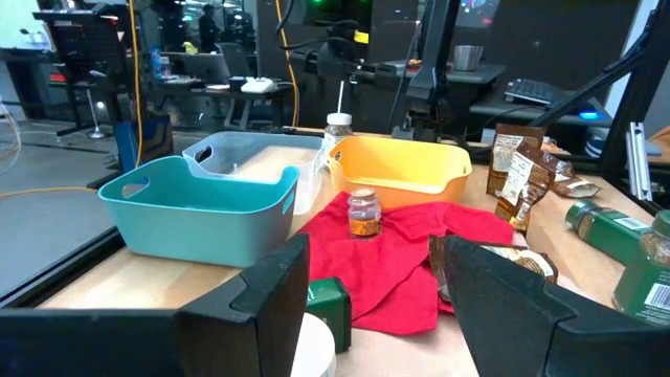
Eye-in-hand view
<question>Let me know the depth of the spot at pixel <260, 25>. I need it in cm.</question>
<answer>Somewhere near 306.1 cm.</answer>
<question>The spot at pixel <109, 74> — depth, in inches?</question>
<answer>The spot at pixel <109, 74> sits about 80.3 in away.</answer>
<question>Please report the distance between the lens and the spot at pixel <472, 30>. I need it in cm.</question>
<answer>Estimated at 144.7 cm.</answer>
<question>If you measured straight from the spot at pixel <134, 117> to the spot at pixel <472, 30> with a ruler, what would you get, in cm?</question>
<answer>They're about 234.7 cm apart.</answer>
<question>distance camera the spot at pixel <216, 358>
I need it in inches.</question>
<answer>The depth is 1.8 in.</answer>
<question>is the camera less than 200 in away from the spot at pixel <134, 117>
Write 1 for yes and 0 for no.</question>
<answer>1</answer>
